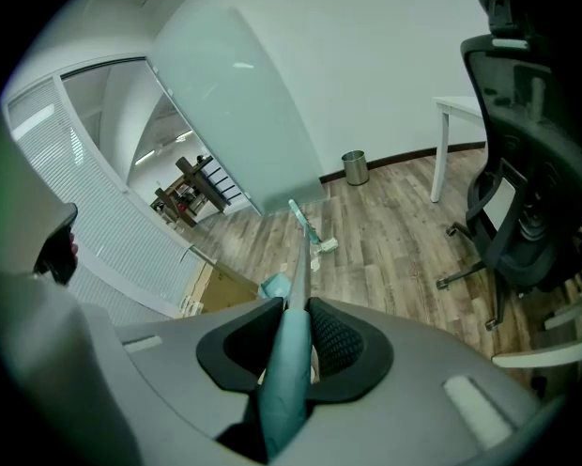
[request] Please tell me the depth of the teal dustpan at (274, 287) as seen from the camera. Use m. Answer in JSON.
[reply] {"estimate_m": 1.045}
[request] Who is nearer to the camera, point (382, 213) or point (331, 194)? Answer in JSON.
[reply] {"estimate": "point (382, 213)"}
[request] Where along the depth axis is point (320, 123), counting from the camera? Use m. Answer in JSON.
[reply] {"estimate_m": 1.123}
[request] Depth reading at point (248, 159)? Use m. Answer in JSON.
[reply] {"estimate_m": 1.251}
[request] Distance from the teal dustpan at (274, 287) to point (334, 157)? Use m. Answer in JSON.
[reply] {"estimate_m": 1.417}
